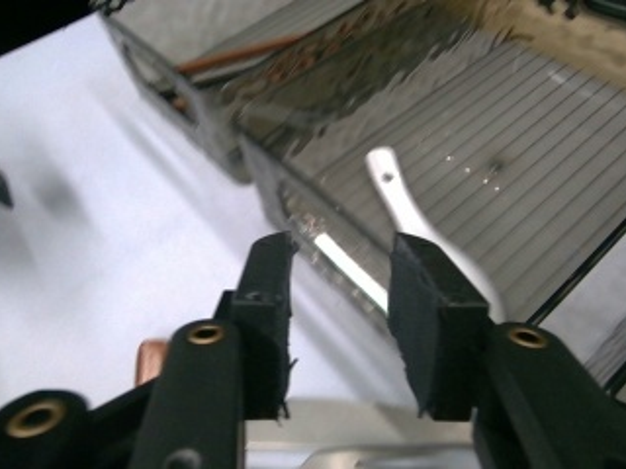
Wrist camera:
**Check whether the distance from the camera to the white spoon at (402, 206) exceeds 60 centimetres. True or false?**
false

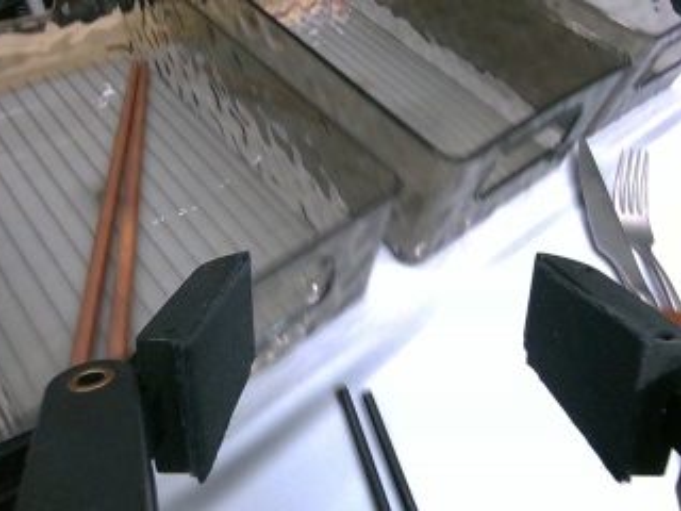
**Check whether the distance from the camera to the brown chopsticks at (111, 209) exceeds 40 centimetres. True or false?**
false

